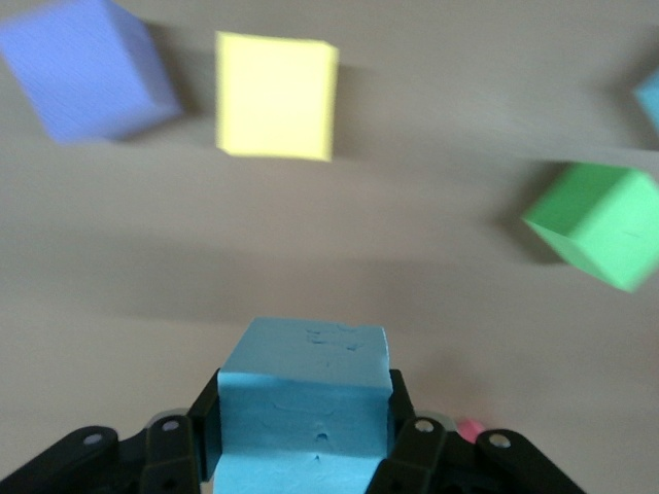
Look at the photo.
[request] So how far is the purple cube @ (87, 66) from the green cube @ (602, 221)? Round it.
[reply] ~32 centimeters
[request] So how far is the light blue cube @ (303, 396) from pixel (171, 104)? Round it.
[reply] ~22 centimeters
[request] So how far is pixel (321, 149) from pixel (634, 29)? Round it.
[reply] ~25 centimeters
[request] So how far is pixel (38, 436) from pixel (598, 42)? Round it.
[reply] ~55 centimeters
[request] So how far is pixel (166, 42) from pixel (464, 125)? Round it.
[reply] ~22 centimeters
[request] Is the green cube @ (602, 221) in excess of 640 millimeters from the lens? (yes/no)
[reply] no
